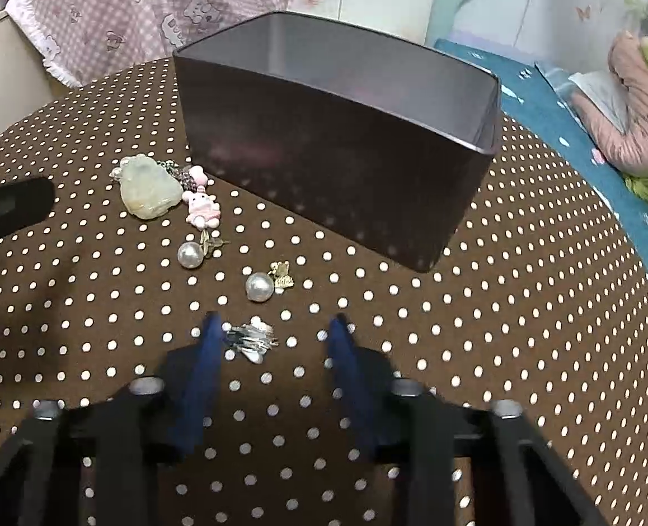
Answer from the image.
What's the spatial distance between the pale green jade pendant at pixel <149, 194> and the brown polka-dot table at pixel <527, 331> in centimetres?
19.5 centimeters
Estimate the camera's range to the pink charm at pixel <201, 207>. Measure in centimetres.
15.5 centimeters
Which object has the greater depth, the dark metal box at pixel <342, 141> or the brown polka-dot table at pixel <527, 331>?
The brown polka-dot table
